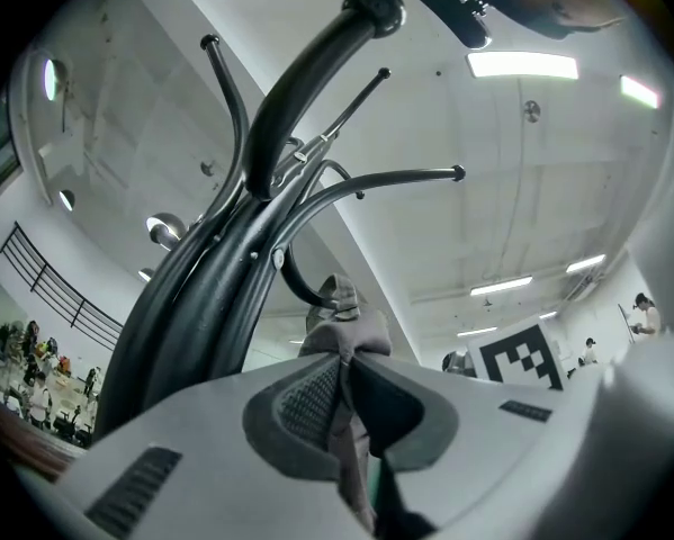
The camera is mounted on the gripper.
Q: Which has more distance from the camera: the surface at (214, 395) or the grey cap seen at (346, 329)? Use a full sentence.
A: Of the grey cap seen at (346, 329) and the surface at (214, 395), the one with the larger depth is the grey cap seen at (346, 329).
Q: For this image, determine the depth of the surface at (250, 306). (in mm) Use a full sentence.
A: From where the picture was taken, the surface at (250, 306) is about 74 mm away.
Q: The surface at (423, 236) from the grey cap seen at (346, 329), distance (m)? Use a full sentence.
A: The surface at (423, 236) and the grey cap seen at (346, 329) sit about 2.770 m from each other.
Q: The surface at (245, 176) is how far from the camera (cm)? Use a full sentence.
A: Looking through the camera, the surface at (245, 176) is about 7.4 cm away.
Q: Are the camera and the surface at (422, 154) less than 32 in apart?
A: no
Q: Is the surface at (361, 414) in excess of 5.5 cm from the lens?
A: yes
